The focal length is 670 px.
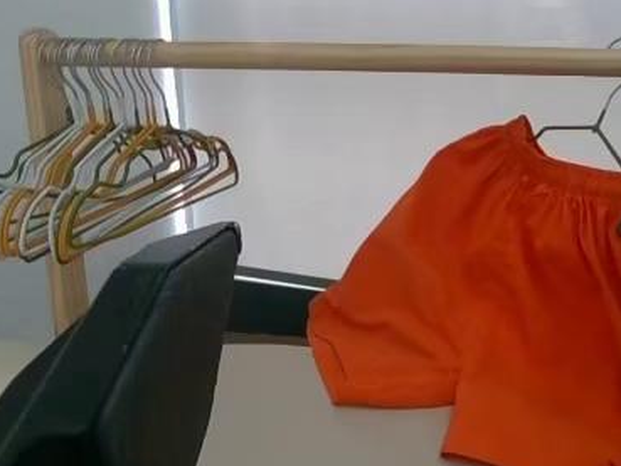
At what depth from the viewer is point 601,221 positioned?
0.578 metres

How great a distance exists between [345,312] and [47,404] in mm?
651

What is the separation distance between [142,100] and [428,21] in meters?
0.458

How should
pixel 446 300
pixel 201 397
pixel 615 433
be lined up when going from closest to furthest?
pixel 201 397 → pixel 615 433 → pixel 446 300

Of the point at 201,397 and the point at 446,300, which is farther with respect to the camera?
the point at 446,300

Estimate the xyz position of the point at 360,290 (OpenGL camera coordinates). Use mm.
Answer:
(54, -61, -711)

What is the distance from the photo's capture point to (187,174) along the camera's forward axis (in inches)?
31.28

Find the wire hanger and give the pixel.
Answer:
[598,125]

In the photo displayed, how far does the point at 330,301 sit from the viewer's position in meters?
0.733

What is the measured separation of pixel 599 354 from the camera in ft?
1.870

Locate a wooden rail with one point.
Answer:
[431, 58]

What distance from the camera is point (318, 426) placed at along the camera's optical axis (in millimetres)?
583

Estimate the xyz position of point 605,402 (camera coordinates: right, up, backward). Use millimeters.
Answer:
(256, -149, -553)

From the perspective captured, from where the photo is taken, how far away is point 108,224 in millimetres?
667

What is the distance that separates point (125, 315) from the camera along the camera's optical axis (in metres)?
0.075

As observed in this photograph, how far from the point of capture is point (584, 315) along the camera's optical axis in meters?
0.583

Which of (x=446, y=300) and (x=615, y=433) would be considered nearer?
(x=615, y=433)

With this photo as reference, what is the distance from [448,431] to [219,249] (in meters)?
0.485

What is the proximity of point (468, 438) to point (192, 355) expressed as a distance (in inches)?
19.16
